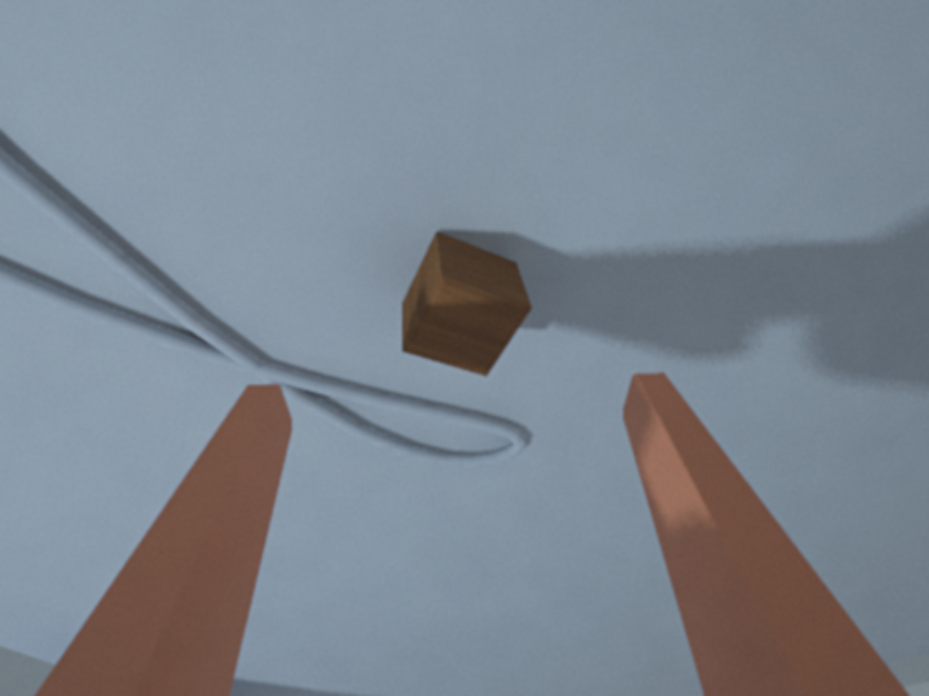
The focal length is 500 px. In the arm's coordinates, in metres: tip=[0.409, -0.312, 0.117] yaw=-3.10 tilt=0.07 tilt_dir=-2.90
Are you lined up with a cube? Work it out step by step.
Cube: pixel (463, 305)
Spot straight below the gripper: (448, 314)
Error right in the picture ≈ 0.005 m
Error up in the picture ≈ 0.003 m
Picture right, in the arm's axes = (cos(yaw), sin(yaw)) = (cos(-3.10), sin(-3.10)) = (-0.999, -0.042)
Picture up, in the arm's axes = (-sin(yaw), cos(yaw)) = (0.042, -0.999)
Move = error right · picture right + error up · picture up = 0.005 · (-0.999, -0.042) + 0.003 · (0.042, -0.999) = (-0.005, -0.003) m
New position = tip + move = (0.409, -0.312) + (-0.005, -0.003) = (0.404, -0.315) m
Distance to move = √((-0.005)² + (-0.003)²) = 0.006 m
Lined up (within 0.02 m)? 0.006 < 0.02, so yes
